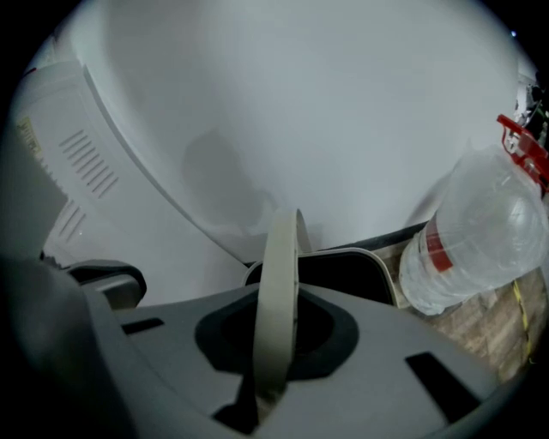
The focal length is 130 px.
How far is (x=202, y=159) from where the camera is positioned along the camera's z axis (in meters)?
0.184

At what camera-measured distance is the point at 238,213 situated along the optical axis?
0.281 metres

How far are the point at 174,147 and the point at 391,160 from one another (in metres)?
0.383

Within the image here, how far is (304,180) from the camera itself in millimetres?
225

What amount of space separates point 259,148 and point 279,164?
4.0 centimetres

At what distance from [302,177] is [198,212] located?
23.5 cm

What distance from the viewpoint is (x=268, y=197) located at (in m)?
0.253

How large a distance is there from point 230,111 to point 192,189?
157mm

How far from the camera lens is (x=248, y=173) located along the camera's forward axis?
21.1cm

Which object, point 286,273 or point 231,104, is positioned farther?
point 231,104

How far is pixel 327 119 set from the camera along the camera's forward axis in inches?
5.83

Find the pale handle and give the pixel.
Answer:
(280, 291)

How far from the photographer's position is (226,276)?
0.367 metres

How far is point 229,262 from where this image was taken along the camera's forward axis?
0.391 meters

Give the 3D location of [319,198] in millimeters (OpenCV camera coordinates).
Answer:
(87, -43, 257)

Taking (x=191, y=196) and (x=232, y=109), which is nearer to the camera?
(x=232, y=109)

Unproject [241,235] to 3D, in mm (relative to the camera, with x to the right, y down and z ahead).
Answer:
(-96, 43, 342)

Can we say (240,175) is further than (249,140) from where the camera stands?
Yes
